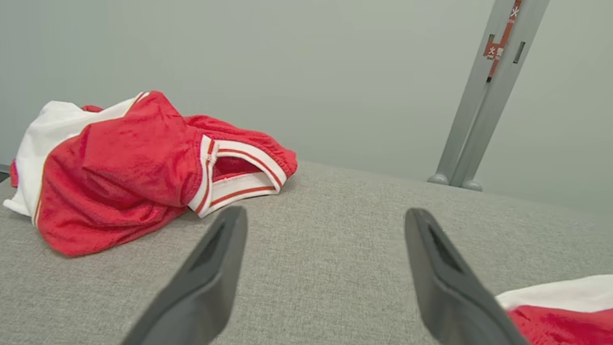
[request] Could you estimate how far the surface at (296, 98) is from the camera, in centimetres?
[reply] ~72.3 centimetres
[request] How far into the scene is the surface at (416, 234), counting from the camera, in centimetres?
[reply] ~9.4 centimetres
[request] Determine the distance from the surface at (555, 90) to the surface at (358, 25). [centimetres]
[reply] ~35.1 centimetres
[request] Is distance camera to the surface at (191, 139) smaller than 20 centimetres? True or false?
[reply] False
[request] Compute the depth of the surface at (358, 25) in camera coordinates. [centimetres]
[reply] ~65.2 centimetres
[request] The surface at (555, 90) is how far from the camera, in centimetres?
[reply] ~66.0 centimetres
[request] The surface at (93, 18) is how far from the camera, in centimetres?
[reply] ~70.1 centimetres
